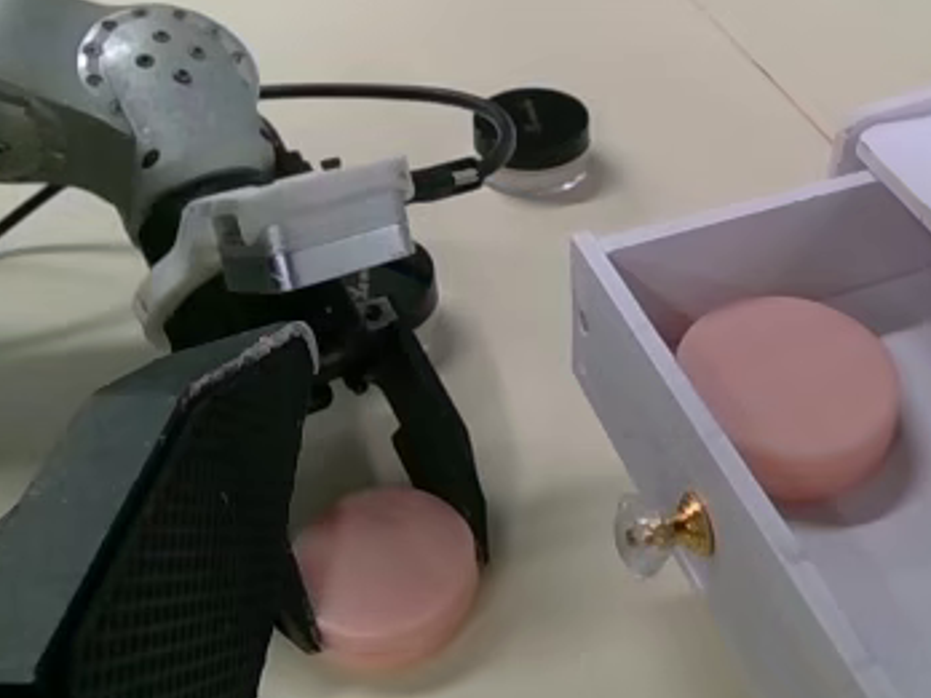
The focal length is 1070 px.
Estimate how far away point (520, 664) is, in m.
0.299
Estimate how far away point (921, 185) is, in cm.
27.2
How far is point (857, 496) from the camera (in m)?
0.252
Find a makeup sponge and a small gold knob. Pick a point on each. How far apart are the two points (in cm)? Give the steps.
Makeup sponge: at (790, 375), depth ≈ 25.9 cm
Small gold knob: at (648, 536), depth ≈ 22.6 cm
Difference across the image ≈ 4.7 cm
Depth difference = 25.9 − 22.6 = 3.3 cm
Distance = √(difference across the image² + depth difference²) = √(4.7² + 3.3²) = 5.7 cm
